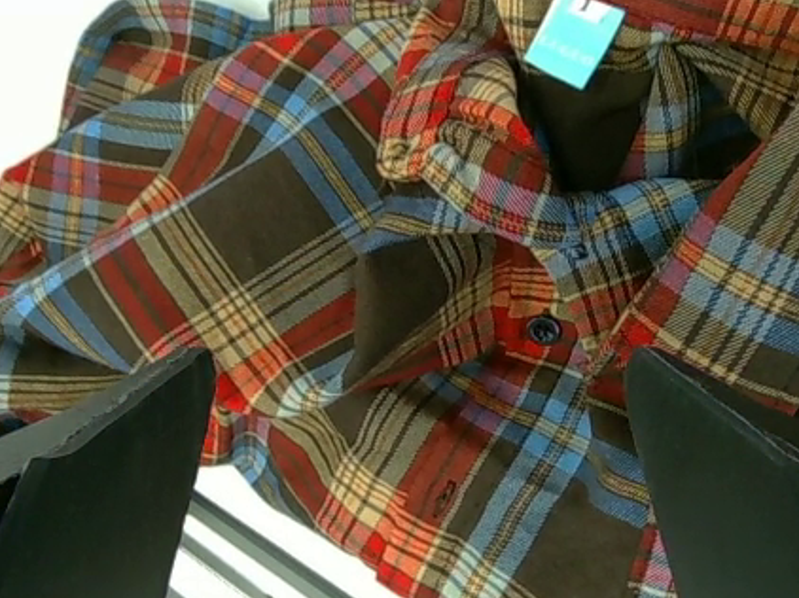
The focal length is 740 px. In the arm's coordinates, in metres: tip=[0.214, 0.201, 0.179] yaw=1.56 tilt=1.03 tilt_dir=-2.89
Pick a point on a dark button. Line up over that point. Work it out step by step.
Dark button: at (540, 330)
Where the gripper would land: (568, 352)
Error right in the image ≈ -0.010 m
Error up in the image ≈ 0.009 m
Image right, in the arm's axes = (cos(yaw), sin(yaw)) = (cos(1.56), sin(1.56)) = (0.011, 1.000)
Image up, in the arm's axes = (-sin(yaw), cos(yaw)) = (-1.000, 0.011)
Move = error right × image right + error up × image up = -0.010 × (0.011, 1.000) + 0.009 × (-1.000, 0.011) = (-0.009, -0.010) m
New position = tip + move = (0.214, 0.201) + (-0.009, -0.010) = (0.205, 0.191) m
Length of the move = √((-0.009)² + (-0.010)²) = 0.013 m
Lined up to begin with (within 0.02 m)? 0.013 < 0.02, so yes
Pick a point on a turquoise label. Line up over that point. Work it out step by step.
Turquoise label: at (574, 40)
Where the gripper would land: (568, 352)
Error right in the image ≈ 0.020 m
Error up in the image ≈ 0.090 m
Image right, in the arm's axes = (cos(yaw), sin(yaw)) = (cos(1.56), sin(1.56)) = (0.011, 1.000)
Image up, in the arm's axes = (-sin(yaw), cos(yaw)) = (-1.000, 0.011)
Move = error right × image right + error up × image up = 0.020 × (0.011, 1.000) + 0.090 × (-1.000, 0.011) = (-0.090, 0.021) m
New position = tip + move = (0.214, 0.201) + (-0.090, 0.021) = (0.124, 0.222) m
Length of the move = √((-0.090)² + 0.021²) = 0.092 m
Lined up to begin with (within 0.02 m)? 0.092 ≥ 0.02, so no
